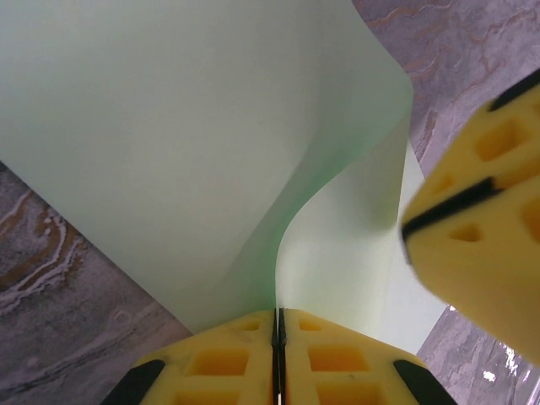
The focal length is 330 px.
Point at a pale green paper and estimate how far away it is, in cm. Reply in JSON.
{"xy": [177, 126], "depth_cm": 7.4}
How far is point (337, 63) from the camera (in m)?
0.097
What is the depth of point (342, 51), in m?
0.098
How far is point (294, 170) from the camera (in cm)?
9.3
